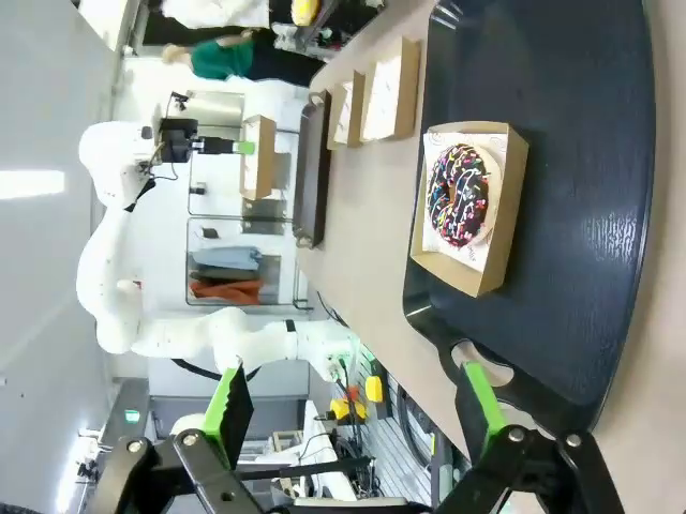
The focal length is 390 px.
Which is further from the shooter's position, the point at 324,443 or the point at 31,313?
the point at 31,313

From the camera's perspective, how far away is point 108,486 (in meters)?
0.068

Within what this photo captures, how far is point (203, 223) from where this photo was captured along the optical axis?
13.239 ft

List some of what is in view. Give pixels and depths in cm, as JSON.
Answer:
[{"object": "black tray", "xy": [584, 129], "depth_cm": 23.2}, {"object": "boxed donut", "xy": [461, 197], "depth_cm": 32.1}]

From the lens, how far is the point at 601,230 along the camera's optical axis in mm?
223

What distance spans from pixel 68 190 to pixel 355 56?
3143 millimetres

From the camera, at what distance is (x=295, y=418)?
442.0 centimetres

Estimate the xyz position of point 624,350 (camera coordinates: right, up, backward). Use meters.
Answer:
(0.179, -0.055, -0.204)

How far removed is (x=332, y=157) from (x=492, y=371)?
0.648 m

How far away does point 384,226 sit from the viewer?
58.1cm

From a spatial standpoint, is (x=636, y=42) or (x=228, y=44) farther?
(x=228, y=44)

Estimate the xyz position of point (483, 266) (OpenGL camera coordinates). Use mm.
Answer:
(111, 0, -306)

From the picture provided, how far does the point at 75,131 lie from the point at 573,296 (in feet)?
12.291

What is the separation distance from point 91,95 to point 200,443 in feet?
13.215

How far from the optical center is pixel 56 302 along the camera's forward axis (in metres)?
2.576

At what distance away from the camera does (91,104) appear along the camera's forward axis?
291.8 centimetres

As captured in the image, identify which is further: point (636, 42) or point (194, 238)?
point (194, 238)

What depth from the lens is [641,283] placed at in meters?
0.195
